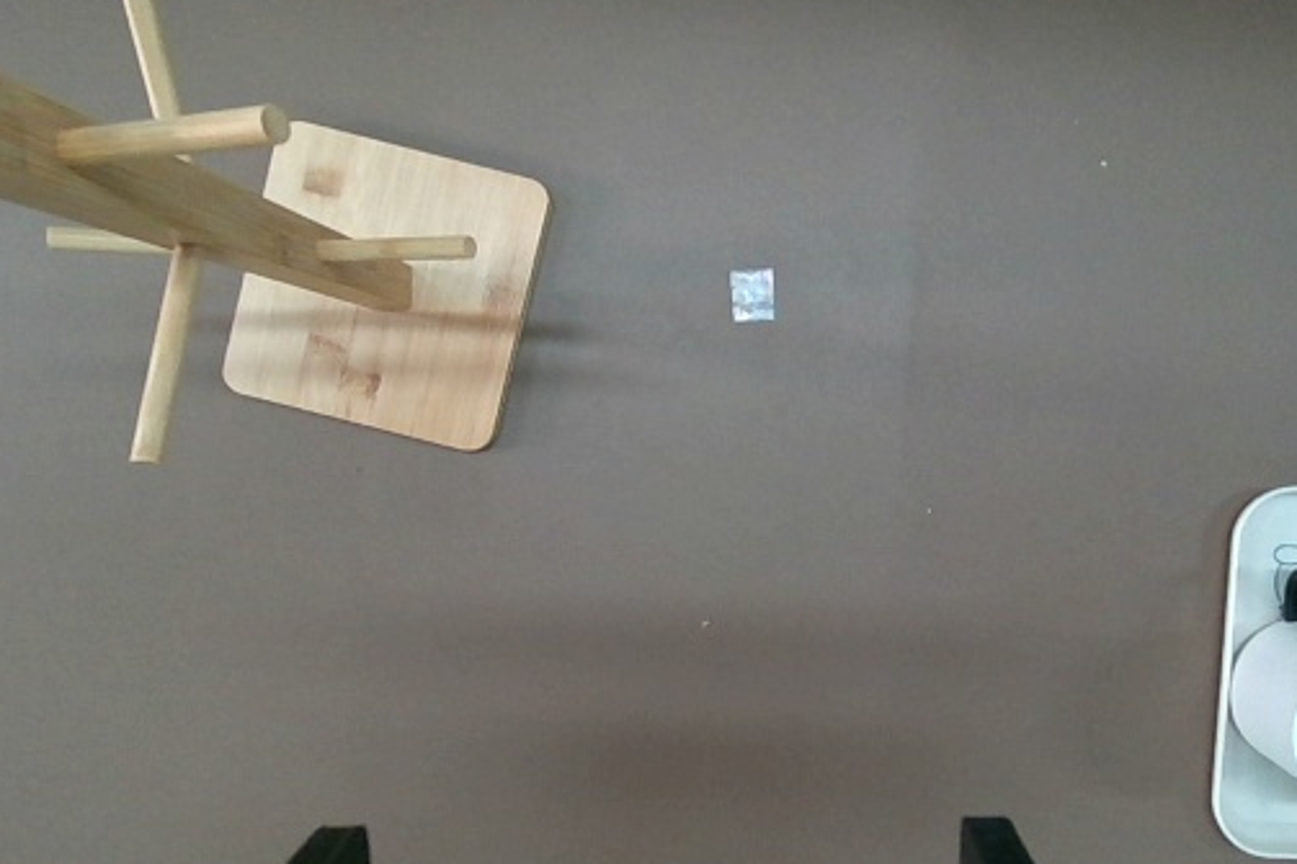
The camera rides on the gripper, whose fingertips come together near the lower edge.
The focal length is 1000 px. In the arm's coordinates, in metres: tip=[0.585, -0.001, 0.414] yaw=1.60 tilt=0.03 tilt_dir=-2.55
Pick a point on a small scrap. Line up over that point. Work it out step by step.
Small scrap: pixel (756, 292)
Going straight down, the gripper lands at: (731, 531)
Error right in the image ≈ 0.017 m
Error up in the image ≈ 0.138 m
Image right, in the arm's axes = (cos(yaw), sin(yaw)) = (cos(1.60), sin(1.60)) = (-0.029, 1.000)
Image up, in the arm's axes = (-sin(yaw), cos(yaw)) = (-1.000, -0.029)
Move = error right × image right + error up × image up = 0.017 × (-0.029, 1.000) + 0.138 × (-1.000, -0.029) = (-0.138, 0.013) m
Goal = tip + move = (0.585, -0.001) + (-0.138, 0.013) = (0.447, 0.012) m
Length of the move = √((-0.138)² + 0.013²) = 0.139 m
Lined up before moving (within 0.02 m)? 0.139 ≥ 0.02, so no
